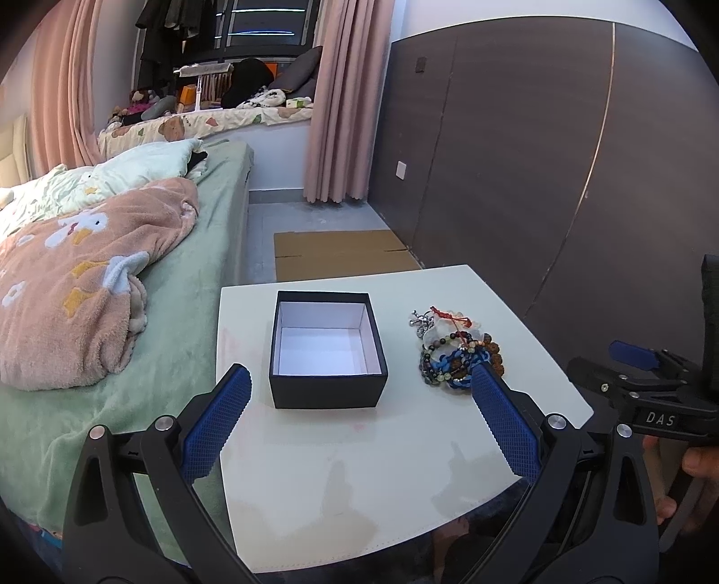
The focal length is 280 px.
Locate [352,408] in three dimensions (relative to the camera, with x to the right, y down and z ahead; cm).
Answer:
(-0.8, 12.4, 26.8)

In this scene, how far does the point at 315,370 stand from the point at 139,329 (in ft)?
0.818

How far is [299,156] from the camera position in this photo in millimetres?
1639

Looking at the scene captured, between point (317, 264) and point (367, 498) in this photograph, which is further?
point (317, 264)

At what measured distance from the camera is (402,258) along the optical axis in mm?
1405

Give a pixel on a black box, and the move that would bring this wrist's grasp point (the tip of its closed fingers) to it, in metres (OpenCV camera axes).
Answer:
(328,355), offset (-0.037, 0.044, 0.188)

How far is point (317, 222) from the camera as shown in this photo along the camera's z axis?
63.35 inches

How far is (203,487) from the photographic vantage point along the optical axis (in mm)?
172

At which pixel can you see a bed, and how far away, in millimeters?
(176, 314), 327 millimeters

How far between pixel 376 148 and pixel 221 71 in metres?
1.195

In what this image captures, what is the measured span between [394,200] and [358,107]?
645 millimetres

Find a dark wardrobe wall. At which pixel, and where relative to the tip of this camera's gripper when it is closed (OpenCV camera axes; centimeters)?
[562, 157], offset (57.1, -40.5, 42.9)

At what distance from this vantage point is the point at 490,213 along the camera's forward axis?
88.4 centimetres

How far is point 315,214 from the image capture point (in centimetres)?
169.1

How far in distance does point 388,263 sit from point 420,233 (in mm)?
221

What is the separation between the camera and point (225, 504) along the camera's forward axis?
170mm

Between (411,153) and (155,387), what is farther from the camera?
(411,153)

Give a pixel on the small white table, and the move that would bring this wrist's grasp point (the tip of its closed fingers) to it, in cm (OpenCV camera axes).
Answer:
[360,472], offset (0.0, 13.3, 8.2)

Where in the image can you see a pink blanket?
(77,278)

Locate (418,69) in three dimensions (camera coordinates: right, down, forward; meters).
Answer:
(0.311, -1.163, 1.106)

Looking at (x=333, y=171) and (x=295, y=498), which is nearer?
(x=295, y=498)

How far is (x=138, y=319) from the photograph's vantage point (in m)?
0.289
